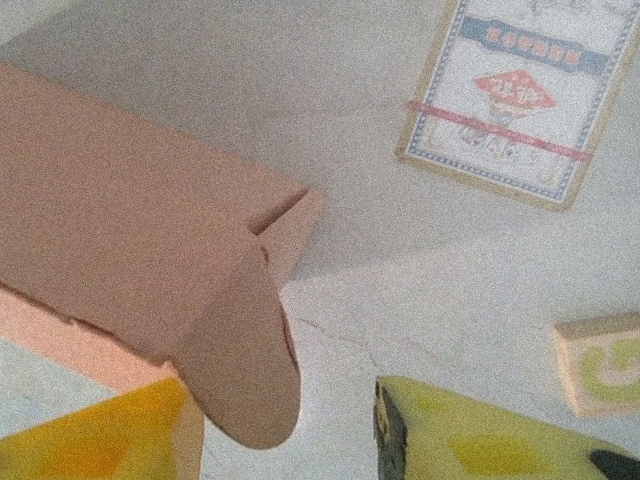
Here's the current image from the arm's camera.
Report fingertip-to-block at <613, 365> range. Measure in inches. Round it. 5 in, roughly.
